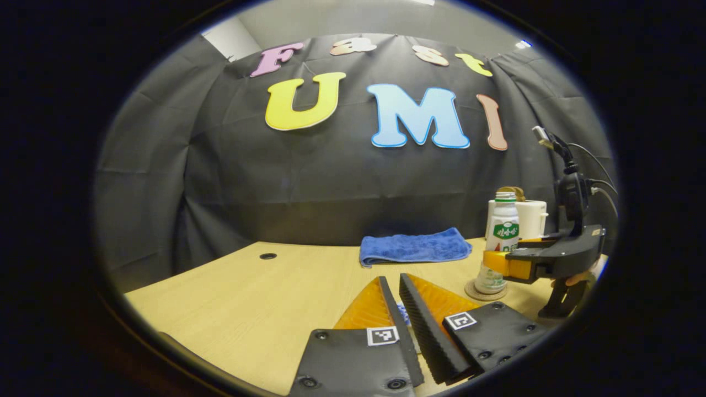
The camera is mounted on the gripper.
Query: Camera distance of the point at column 455, row 213?
Result: It's 58 cm away.
Query: Pick the nearer of the point at column 379, row 288 and the point at column 390, row 257.
Result: The nearer one is the point at column 379, row 288.
Query: If I'm looking through this camera, how far away is the point at column 288, row 122?
Result: About 59 cm from the camera.
Query: Range to the point at column 456, row 193?
Result: 56 cm, roughly.
Query: How far is the point at column 288, row 122 located from the point at column 297, row 98?
Result: Approximately 15 cm.
Query: Given 40 cm, is the point at column 422, row 132 nearer the camera than that?
Result: no
Query: How far away from the viewer does the point at column 297, row 98 sit?
Result: 60 cm.
